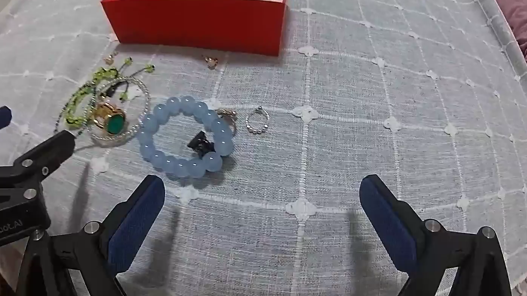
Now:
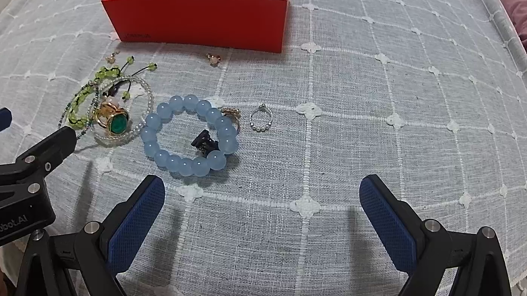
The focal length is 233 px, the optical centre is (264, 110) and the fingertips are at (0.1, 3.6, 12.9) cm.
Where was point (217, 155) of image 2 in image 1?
[213, 157]
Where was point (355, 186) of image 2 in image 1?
[351, 189]
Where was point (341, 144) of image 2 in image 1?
[337, 147]
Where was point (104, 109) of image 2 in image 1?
[101, 110]
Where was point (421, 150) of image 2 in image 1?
[418, 153]
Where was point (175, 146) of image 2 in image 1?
[171, 148]
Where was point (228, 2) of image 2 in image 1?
[225, 5]
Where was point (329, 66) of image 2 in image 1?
[326, 69]
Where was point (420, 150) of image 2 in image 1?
[418, 153]
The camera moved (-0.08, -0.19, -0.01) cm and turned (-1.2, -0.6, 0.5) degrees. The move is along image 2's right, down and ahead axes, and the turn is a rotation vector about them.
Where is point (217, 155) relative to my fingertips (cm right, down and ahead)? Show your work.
Same point in image 1: (213, 157)
Lens distortion: small
Without the rotation = (213, 157) rotated by (1.2, 0.6, -0.5) degrees = (216, 152)
Disparity in y = 152 - 155 = -3 px, too small to triangulate
Estimated depth ≈ 14.0 cm
Right of the camera = (x - centre x) · depth / focal length = (217 - 264) · 14.0 / 233 = -2.8 cm
Down from the camera = (y - centre y) · depth / focal length = (155 - 110) · 14.0 / 233 = 2.7 cm
Offset = (right, down, depth) - fingertips = (-2.8, 2.7, 14.0) - (0.1, 3.6, 12.9) = (-2.9, -0.9, 1.1) cm
Between the fingers? maybe
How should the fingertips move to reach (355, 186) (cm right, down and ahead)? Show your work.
Same point in image 1: (351, 189)
Lens distortion: too large to triangulate
Estimated depth ≈ 14.3 cm
Right of the camera ≈ 6.2 cm
Down from the camera ≈ 5.2 cm
Offset = (right, down, depth) - fingertips = (6.2, 5.2, 14.3) - (0.1, 3.6, 12.9) = (6.1, 1.6, 1.4) cm
Between the fingers? no
